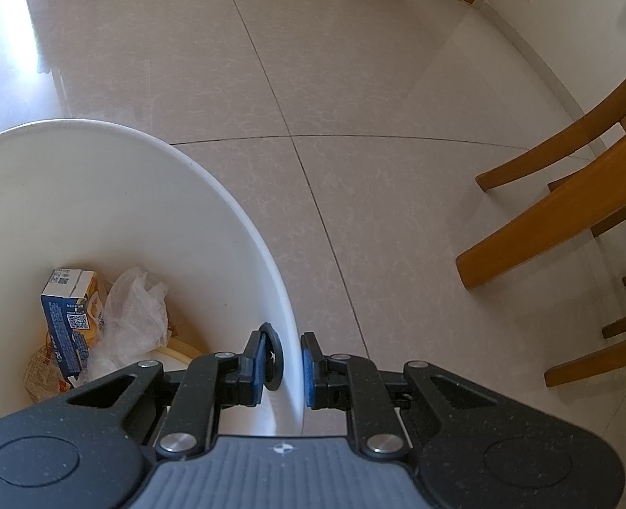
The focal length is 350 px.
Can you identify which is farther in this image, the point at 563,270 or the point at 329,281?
the point at 563,270

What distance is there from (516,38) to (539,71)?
22.3 centimetres

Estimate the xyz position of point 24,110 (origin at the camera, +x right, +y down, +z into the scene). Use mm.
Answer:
(-487, -248, 396)

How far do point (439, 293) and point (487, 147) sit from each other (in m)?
0.47

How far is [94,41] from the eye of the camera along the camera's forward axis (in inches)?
19.54

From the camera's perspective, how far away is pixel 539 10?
113.0cm

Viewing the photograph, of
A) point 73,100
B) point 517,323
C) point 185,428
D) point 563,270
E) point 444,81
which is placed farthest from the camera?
point 444,81

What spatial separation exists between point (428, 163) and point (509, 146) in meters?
0.38

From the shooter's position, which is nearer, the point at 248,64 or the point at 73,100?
the point at 73,100

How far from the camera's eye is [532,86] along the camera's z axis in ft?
3.76

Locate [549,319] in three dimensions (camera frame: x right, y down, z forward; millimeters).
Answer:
(488, 132, 581)

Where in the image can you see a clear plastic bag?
[134,314]

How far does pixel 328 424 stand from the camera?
0.36m

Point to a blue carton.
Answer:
(68, 319)

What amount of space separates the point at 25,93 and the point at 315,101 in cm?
55.4

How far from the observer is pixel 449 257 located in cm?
55.1

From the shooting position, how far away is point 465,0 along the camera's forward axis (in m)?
1.36

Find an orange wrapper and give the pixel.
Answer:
[43, 370]

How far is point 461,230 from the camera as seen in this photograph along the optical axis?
0.59 meters

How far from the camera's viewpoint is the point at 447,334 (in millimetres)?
488
